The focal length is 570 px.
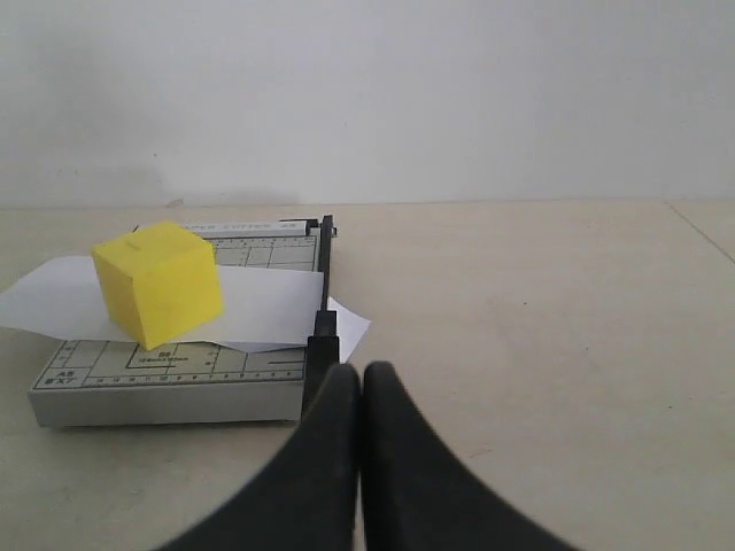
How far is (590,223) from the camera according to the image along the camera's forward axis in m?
0.652

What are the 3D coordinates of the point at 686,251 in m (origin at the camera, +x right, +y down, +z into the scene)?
(0.335, 0.009, 0.591)

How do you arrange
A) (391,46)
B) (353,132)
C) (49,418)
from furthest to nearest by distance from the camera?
(353,132), (391,46), (49,418)

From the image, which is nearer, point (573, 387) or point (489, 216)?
point (573, 387)

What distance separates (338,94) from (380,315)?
27.2 centimetres

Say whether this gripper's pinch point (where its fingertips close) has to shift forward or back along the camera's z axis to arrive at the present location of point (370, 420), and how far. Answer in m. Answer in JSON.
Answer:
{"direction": "back", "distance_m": 0.026}

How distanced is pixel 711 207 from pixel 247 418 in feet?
1.971

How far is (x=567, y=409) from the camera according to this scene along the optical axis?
0.402 metres

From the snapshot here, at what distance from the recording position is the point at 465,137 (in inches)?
26.14

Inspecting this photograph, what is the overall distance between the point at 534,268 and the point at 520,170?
6.47 inches

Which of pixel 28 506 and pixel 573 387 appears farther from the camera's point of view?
pixel 573 387

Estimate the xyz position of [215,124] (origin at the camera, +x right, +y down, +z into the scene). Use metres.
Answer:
(-0.169, -0.138, 0.658)

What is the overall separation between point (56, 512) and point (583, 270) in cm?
47.5

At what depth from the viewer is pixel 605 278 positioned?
548mm

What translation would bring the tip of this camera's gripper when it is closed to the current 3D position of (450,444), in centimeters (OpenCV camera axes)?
(5.8, 9.8, 25.4)

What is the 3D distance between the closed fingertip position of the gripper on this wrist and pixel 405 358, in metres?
0.335

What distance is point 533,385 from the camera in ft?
1.387

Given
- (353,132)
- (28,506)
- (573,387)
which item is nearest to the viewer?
(28,506)

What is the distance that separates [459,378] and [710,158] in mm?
463

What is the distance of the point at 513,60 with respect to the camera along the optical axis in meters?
0.619

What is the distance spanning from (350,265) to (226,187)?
218 millimetres

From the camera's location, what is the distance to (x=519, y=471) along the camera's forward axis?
357 millimetres

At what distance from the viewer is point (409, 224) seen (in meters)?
0.655

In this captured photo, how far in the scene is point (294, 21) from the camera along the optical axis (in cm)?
59.9

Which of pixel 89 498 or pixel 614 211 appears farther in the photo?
pixel 614 211

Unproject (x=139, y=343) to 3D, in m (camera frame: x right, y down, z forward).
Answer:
(-0.160, 0.072, 0.411)

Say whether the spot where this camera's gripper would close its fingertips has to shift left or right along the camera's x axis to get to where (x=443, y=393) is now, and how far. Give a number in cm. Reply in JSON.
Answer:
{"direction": "right", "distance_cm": 6.0}
